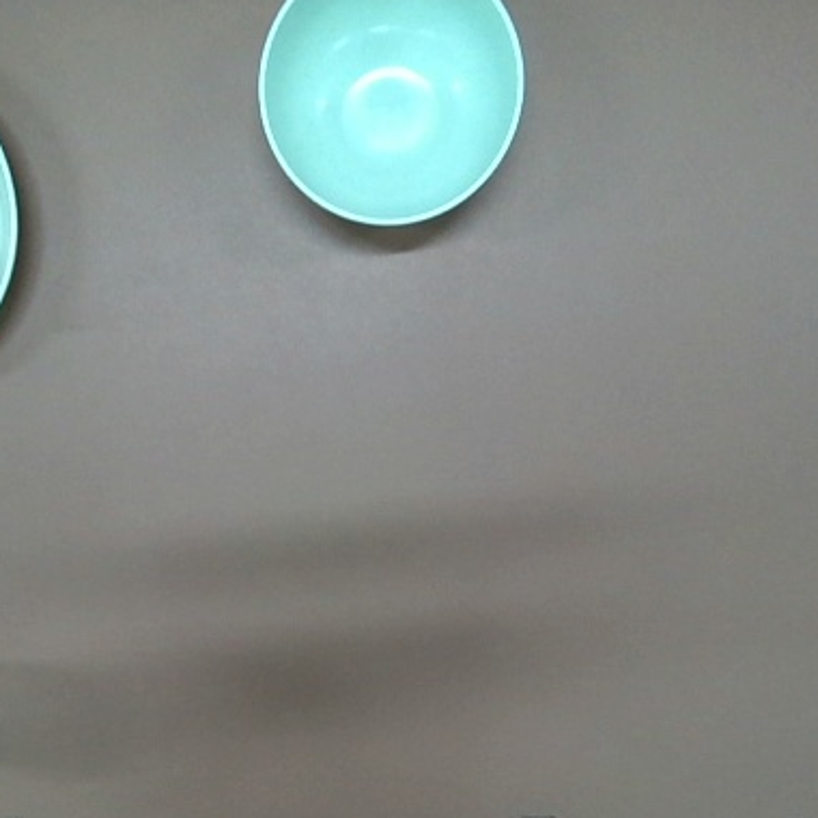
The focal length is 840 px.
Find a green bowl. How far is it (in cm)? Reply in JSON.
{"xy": [390, 93], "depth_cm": 46.3}
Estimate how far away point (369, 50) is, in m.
0.455
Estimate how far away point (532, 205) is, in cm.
48.3
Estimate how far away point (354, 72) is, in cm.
46.0
